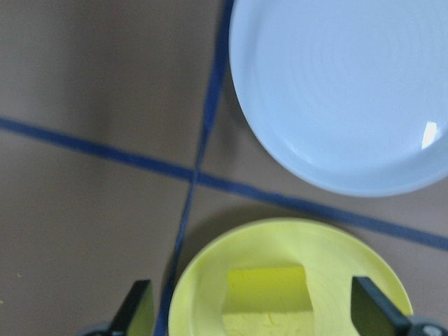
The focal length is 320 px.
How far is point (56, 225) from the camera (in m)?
0.284
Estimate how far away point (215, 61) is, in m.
0.246
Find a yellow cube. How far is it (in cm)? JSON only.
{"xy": [268, 289], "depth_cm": 25.0}
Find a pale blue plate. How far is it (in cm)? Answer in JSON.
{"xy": [335, 91], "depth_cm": 23.9}
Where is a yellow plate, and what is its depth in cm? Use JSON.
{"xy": [204, 281], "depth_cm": 27.6}
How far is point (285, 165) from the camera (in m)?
0.239
